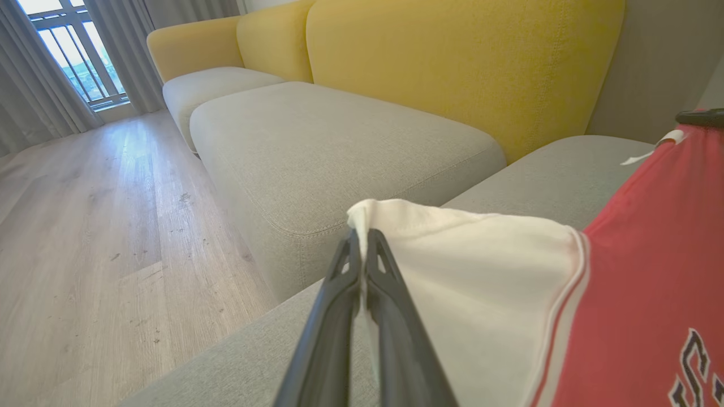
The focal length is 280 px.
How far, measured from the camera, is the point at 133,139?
1.99 metres

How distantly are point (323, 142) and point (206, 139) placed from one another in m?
0.48

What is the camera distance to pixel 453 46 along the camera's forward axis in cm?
68.4

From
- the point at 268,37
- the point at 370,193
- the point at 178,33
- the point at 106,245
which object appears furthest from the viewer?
the point at 178,33

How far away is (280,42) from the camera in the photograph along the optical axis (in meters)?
1.47

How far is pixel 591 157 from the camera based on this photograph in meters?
0.45

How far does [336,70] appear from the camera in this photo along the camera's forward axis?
116.3cm

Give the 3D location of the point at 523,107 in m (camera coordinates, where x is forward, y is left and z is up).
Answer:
(0.611, -0.361, 0.244)

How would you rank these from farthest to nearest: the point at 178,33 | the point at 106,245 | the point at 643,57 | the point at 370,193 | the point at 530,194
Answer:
1. the point at 178,33
2. the point at 106,245
3. the point at 643,57
4. the point at 370,193
5. the point at 530,194

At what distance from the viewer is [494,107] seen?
0.66m

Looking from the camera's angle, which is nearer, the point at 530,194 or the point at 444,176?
the point at 530,194

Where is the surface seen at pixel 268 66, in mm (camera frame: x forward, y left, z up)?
(1718, 585, 943)

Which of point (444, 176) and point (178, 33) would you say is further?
point (178, 33)

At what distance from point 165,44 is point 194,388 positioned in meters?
2.49

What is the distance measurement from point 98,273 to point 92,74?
264.9 centimetres

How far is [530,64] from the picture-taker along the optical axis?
0.56 metres

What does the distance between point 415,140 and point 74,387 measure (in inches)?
37.76

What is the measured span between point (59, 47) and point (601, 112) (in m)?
3.76

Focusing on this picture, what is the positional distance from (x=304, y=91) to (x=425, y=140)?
2.197 ft

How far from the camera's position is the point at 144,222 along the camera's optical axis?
3.620ft

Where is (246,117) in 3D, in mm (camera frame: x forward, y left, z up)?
(838, 353, 301)

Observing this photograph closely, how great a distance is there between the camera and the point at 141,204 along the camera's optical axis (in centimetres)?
121.7

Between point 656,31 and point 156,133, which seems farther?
point 156,133
